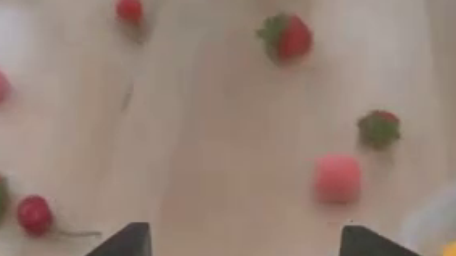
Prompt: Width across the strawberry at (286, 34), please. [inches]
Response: Around 1.4 in across.

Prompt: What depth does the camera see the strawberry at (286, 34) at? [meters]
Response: 0.416 m from the camera.

